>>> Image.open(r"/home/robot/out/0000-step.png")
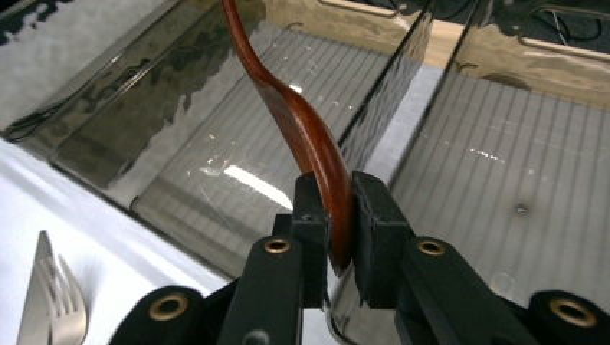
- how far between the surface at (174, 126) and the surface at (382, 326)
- About 22.5 centimetres apart.
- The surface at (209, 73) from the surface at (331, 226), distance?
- Best guess: 24.8 centimetres.
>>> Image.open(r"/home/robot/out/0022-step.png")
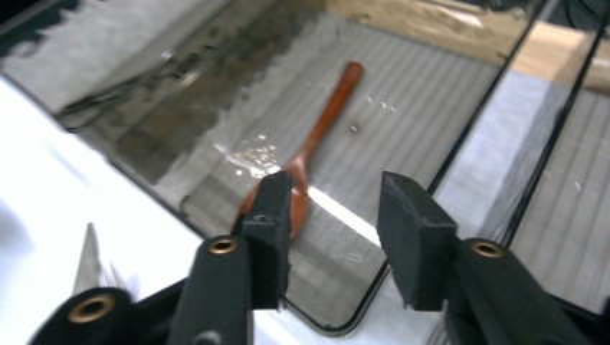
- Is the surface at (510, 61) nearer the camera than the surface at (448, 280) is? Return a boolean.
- false
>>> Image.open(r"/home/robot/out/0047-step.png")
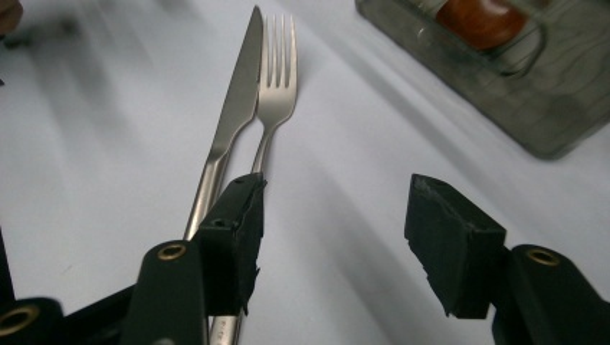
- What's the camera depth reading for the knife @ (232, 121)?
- Roughly 18.6 centimetres from the viewpoint.
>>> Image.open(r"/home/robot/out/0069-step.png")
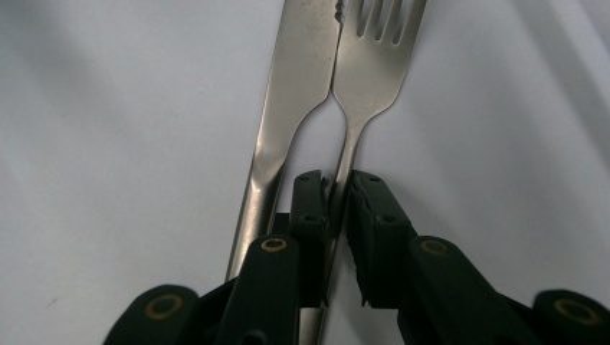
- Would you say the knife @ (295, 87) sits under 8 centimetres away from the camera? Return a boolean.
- false
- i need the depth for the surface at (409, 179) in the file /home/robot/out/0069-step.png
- Estimated at 10.3 centimetres.
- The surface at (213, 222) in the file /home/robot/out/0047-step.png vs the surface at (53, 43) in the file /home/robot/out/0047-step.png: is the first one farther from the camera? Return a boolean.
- false
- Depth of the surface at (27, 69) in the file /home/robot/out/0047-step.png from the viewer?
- The camera is 24.2 centimetres from the surface at (27, 69) in the file /home/robot/out/0047-step.png.
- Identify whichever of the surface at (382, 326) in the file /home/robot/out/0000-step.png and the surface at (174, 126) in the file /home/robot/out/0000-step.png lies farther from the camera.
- The surface at (174, 126) in the file /home/robot/out/0000-step.png, by depth.
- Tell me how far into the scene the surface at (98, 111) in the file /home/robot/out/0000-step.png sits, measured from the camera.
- 21.6 centimetres or so.
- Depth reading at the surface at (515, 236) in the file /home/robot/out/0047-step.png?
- Maybe 13.7 centimetres.
